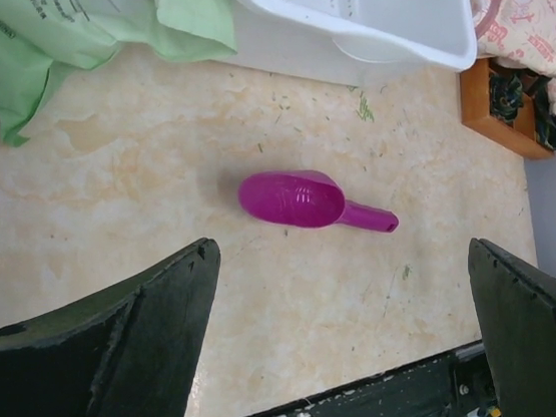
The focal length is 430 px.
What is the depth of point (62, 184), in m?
0.317
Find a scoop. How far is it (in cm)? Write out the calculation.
Pixel: (296, 197)
Edge pixels: (317, 227), (320, 173)
Size in pixels = sqrt((320 - 317)^2 + (227 - 173)^2) = 54 px
Real size: about 5.3 cm
Depth = focal length * real size / size in pixels = 430 * 5.3 / 54 = 42.2 cm
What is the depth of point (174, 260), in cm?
12.0
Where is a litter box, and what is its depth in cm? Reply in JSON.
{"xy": [349, 0], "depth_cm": 56.9}
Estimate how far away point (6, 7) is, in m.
0.250
